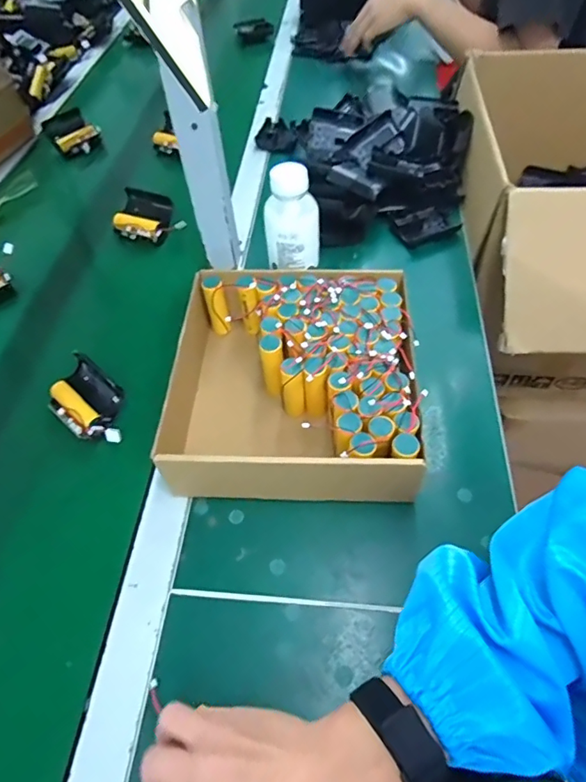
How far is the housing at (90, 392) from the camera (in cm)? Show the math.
Endpoints: (80, 352), (80, 439)
Physical size ≈ 8.9 cm
Size in pixels = 439 − 352 = 87 px
Focal length ≈ 500 px
Distance = focal length × physical size ÷ size in pixels = 500 × 8.9 ÷ 87 = 51.1 cm
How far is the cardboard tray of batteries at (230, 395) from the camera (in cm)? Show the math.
Endpoints: (151, 457), (423, 458)
Physical size ≈ 27.4 cm
Size in pixels = √((423 − 151)² + (458 − 457)²) = 272 px
Distance = focal length × physical size ÷ size in pixels = 500 × 27.4 ÷ 272 = 50.4 cm
